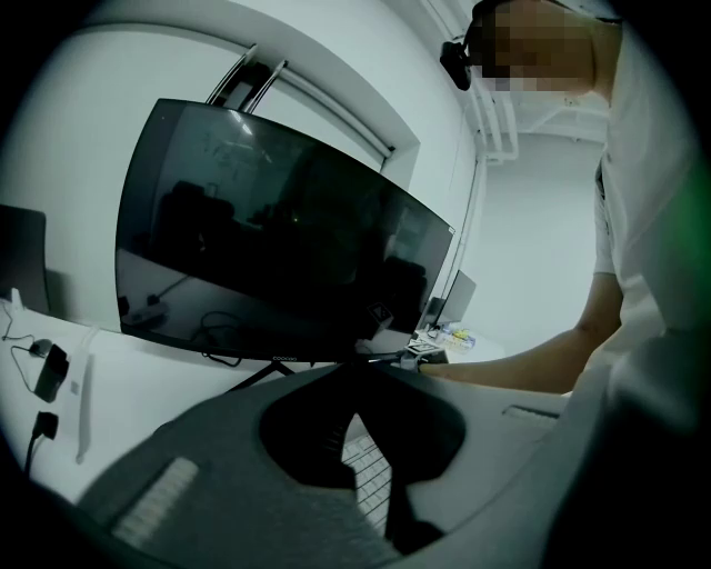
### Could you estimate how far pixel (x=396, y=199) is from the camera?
Approximately 27.9 centimeters

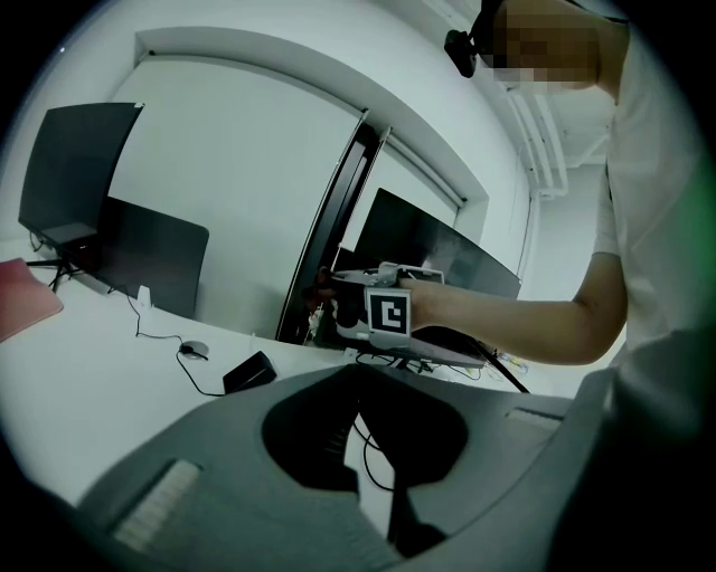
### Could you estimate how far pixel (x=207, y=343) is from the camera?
Approximately 31.6 centimeters

